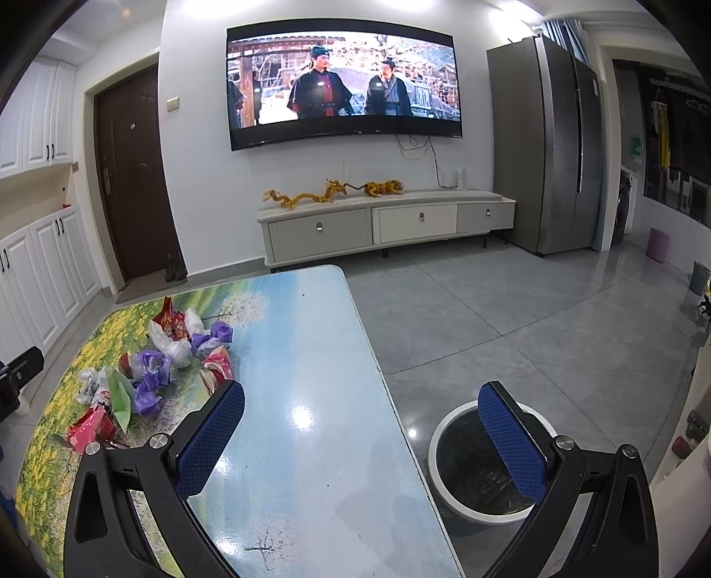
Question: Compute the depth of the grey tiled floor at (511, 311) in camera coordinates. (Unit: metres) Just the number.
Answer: 1.16

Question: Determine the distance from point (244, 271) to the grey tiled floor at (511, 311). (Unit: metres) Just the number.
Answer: 1.61

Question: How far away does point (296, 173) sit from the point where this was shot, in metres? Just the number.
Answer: 1.53

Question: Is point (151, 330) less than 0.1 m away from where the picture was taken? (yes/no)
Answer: no

